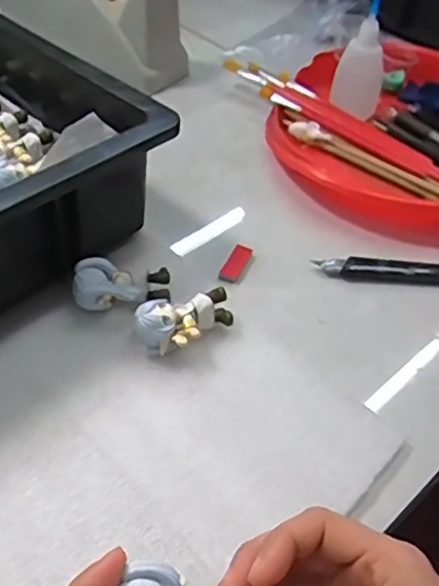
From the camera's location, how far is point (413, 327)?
433mm

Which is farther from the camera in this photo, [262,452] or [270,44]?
[270,44]

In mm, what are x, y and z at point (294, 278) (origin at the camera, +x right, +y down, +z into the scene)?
(54, -10, 460)

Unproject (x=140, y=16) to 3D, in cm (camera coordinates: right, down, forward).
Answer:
(-7.1, -24.6, 57.8)

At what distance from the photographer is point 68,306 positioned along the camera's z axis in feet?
1.341

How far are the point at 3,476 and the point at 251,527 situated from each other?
0.135m

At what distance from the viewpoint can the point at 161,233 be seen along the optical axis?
47.7 centimetres

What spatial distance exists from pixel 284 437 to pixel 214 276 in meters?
0.136

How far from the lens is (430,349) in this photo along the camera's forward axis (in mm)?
415

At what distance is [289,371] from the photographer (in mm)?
394

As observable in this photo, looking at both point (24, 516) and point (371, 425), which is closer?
point (24, 516)

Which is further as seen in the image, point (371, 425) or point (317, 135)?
point (317, 135)

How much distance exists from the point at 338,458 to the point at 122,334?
152mm

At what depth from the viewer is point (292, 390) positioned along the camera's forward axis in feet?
1.257

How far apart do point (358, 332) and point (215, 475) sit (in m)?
0.149

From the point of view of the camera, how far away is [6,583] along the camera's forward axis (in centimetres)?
29.0

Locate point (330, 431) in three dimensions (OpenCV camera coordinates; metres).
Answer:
(0.065, 0.081, 0.365)

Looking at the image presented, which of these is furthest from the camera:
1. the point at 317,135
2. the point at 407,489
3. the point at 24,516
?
the point at 317,135

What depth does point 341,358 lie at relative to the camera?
40.6 centimetres

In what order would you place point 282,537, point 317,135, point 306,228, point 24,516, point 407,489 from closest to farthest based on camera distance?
point 282,537, point 24,516, point 407,489, point 306,228, point 317,135

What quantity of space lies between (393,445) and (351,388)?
44mm

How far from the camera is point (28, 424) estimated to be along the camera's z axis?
0.348 meters

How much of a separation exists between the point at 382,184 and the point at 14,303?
30.7 centimetres
